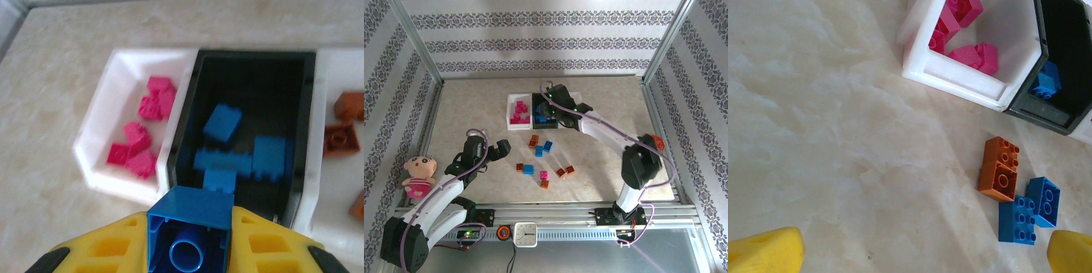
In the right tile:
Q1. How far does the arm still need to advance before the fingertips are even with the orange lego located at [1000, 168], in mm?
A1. 148

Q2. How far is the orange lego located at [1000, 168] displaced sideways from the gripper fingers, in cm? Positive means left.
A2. -7.6

